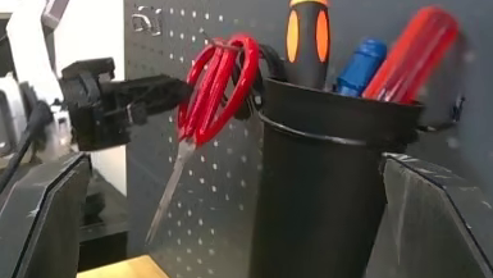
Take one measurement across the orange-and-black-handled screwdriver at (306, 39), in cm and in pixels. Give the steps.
Physical size ≈ 2.3 cm
Opposite edges: (287, 39), (329, 39)
Size in the image = 329 − 287 = 42 px
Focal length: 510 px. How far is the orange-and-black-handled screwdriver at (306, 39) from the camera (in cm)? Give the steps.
Distance from the camera = focal length × physical size / size in the image = 510 × 2.3 / 42 = 27.9 cm
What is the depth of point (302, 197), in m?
0.24
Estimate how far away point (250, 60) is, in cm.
34.6
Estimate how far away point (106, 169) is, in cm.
119.1
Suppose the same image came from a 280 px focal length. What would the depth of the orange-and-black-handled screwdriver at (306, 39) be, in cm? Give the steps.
Distance from the camera = focal length × physical size / size in the image = 280 × 2.3 / 42 = 15.3 cm
